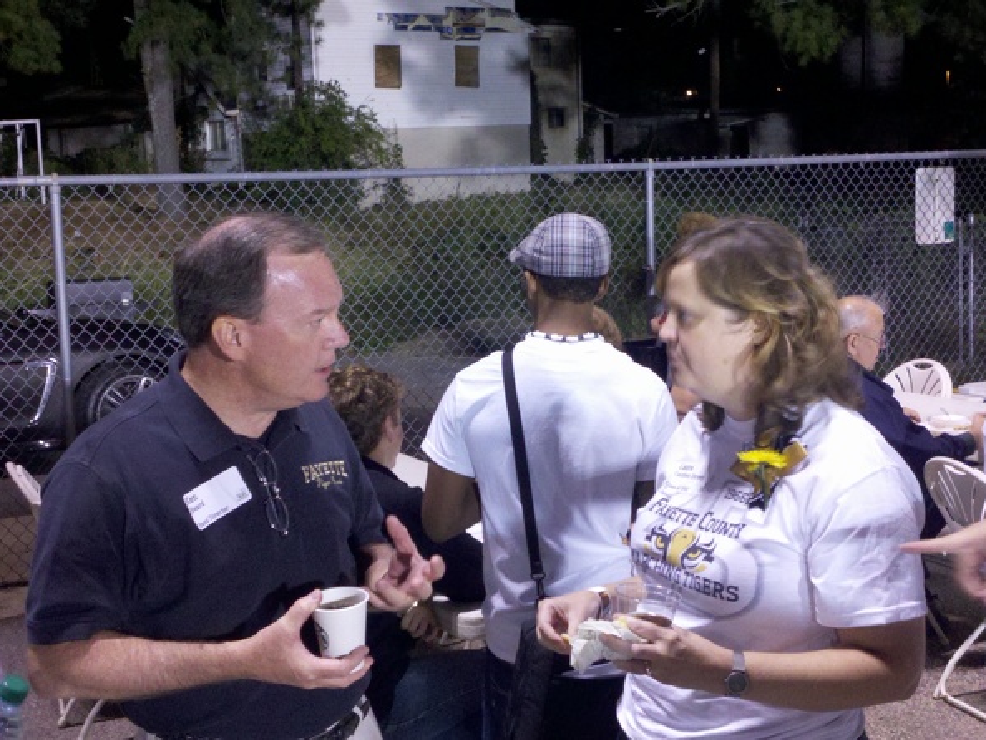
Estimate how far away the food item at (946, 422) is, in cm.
558.8
